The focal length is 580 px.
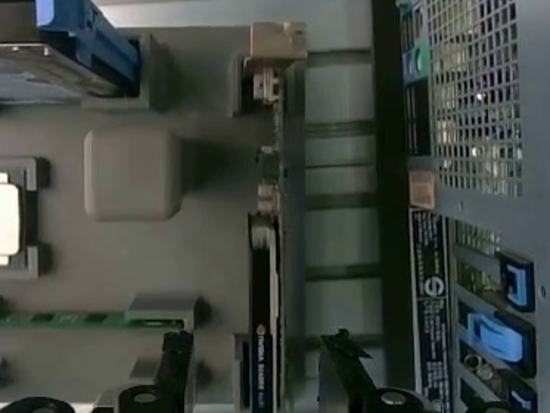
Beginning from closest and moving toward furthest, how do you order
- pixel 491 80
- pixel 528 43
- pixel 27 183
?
pixel 528 43 → pixel 491 80 → pixel 27 183

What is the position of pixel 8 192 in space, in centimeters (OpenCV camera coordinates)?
(-14.1, -0.7, 29.7)

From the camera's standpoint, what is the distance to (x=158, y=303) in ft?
1.031

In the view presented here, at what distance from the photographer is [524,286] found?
18.4 centimetres

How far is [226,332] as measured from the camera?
0.327m

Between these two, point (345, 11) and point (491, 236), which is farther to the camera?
point (345, 11)

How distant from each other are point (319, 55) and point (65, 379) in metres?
0.229

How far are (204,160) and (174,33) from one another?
0.071 meters

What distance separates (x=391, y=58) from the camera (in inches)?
11.97

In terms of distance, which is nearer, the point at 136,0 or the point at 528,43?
the point at 528,43

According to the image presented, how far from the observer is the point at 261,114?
0.314 m

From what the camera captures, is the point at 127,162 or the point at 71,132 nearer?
the point at 127,162

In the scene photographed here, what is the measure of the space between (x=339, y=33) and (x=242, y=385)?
0.634 feet

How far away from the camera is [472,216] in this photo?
22.9cm

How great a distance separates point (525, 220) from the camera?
18.5cm

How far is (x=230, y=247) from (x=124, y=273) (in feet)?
0.200

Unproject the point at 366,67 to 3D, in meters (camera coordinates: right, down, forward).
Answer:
(0.050, -0.077, 0.321)

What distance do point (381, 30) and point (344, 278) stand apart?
0.136 m

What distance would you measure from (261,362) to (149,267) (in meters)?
0.099

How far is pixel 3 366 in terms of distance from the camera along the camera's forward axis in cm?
31.8

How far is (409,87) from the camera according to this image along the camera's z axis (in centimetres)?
29.7

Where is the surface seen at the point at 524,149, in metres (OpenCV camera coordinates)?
(0.076, -0.018, 0.182)

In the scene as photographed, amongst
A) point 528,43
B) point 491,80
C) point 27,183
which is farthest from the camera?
point 27,183
